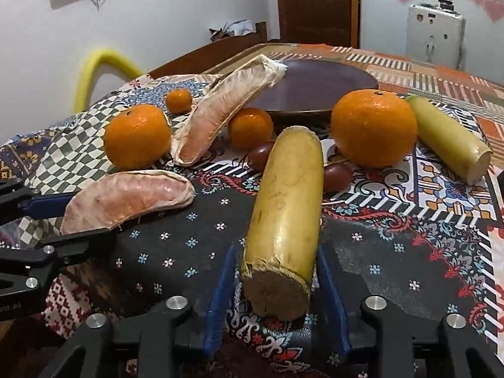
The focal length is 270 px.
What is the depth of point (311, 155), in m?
0.153
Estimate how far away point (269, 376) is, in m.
0.119
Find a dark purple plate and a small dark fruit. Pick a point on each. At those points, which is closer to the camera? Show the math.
Dark purple plate: pixel (311, 86), depth: about 31.2 cm
Small dark fruit: pixel (336, 174), depth: about 17.9 cm
Compare the depths: 17.9 < 31.2
Closer: small dark fruit
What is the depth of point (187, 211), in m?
0.176
